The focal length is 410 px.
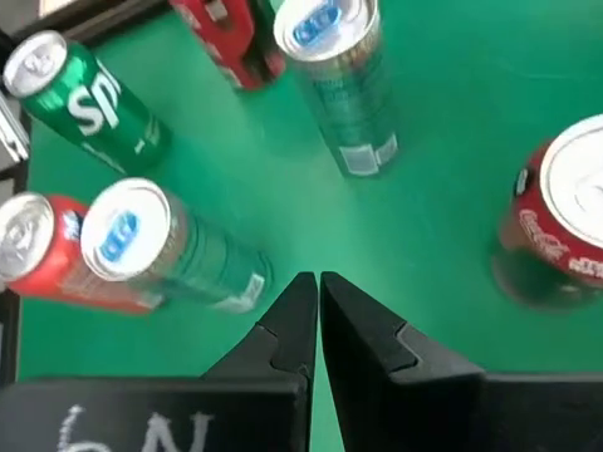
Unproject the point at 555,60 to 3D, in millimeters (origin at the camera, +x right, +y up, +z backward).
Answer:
(181, 117, -294)

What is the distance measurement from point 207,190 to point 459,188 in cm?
20.1

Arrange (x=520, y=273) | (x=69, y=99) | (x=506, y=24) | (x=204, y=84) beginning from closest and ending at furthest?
(x=520, y=273)
(x=69, y=99)
(x=506, y=24)
(x=204, y=84)

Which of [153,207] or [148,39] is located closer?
[153,207]

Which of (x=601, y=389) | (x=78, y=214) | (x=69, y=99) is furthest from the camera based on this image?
(x=69, y=99)

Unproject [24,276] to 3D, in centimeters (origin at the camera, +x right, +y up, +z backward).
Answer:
(-15.8, -2.9, -22.4)

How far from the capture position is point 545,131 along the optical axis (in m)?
0.28

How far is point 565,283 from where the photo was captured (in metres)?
0.17

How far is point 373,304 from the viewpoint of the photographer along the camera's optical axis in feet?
0.28

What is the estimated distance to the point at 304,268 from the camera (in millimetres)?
303

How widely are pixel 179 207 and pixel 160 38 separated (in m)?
0.32

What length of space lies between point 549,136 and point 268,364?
29.0 centimetres

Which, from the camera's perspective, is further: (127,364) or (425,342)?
(127,364)

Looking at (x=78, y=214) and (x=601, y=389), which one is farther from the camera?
(x=78, y=214)

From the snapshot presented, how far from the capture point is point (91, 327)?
343 mm

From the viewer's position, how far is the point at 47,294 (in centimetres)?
23.9

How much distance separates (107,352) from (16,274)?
130 millimetres

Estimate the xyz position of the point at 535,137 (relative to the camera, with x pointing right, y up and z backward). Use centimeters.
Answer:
(15.9, 6.0, -28.2)

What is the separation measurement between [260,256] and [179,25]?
0.963 ft

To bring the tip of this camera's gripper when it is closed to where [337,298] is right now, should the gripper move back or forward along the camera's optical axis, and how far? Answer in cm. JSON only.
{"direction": "back", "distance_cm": 2.2}

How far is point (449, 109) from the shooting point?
30.7 cm

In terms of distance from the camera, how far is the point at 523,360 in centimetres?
24.4

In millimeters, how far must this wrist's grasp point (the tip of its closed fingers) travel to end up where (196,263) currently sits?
120

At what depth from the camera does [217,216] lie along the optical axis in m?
0.34

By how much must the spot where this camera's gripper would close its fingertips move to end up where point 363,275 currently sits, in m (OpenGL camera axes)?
(0.037, -0.017, -0.178)

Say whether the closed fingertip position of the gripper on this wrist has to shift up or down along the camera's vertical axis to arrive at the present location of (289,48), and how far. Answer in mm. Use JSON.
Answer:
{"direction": "up", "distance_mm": 106}

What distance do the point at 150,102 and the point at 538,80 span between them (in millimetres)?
345
